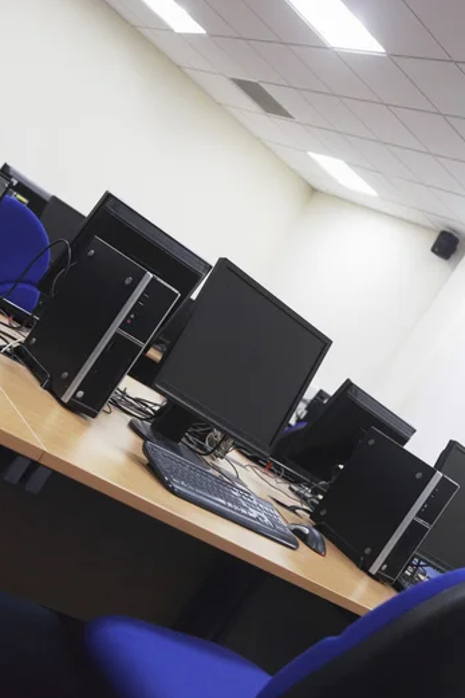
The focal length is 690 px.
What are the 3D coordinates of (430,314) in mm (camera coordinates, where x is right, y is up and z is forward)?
(1793, 315, 6224)

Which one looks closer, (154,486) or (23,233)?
(154,486)

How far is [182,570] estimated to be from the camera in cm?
192

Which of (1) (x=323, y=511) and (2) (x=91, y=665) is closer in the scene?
(2) (x=91, y=665)

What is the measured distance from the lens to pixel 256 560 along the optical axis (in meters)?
1.39

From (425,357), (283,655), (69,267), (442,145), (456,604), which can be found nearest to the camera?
(456,604)

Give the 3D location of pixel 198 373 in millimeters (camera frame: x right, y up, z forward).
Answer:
(-89, -64, 1831)

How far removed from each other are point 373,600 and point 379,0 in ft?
9.92

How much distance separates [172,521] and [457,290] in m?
5.30

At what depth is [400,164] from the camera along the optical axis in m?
5.31

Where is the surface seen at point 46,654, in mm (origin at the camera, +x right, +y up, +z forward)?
(-407, -667, 1503)

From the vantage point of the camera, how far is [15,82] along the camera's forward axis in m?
5.78

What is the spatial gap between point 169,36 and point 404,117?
2486 millimetres

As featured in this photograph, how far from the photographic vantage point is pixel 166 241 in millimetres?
1927

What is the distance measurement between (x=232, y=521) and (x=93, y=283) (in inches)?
25.3

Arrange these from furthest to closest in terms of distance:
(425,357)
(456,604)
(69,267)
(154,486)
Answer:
(425,357), (69,267), (154,486), (456,604)

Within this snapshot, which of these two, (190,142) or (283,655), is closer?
(283,655)

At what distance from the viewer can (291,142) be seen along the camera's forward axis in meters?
6.59

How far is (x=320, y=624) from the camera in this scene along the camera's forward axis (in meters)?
2.14

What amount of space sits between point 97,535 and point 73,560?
9 cm

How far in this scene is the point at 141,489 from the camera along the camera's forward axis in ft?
4.22

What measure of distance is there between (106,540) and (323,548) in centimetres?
59

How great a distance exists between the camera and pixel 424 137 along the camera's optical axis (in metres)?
4.61
